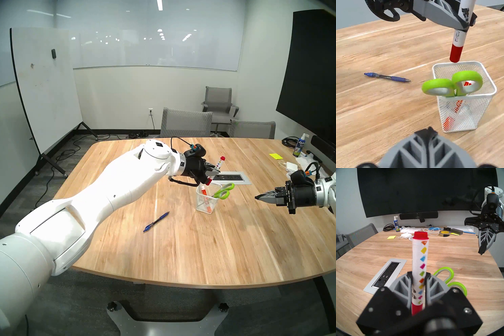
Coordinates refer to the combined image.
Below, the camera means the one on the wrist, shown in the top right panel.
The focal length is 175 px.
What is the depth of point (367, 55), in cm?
59.8
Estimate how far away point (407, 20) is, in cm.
85.7
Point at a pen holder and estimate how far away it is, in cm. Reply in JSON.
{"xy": [488, 97], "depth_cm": 27.1}
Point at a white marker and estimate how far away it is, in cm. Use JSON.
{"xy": [464, 11], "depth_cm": 21.0}
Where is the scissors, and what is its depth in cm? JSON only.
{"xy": [452, 84], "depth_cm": 21.6}
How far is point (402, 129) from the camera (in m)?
0.351
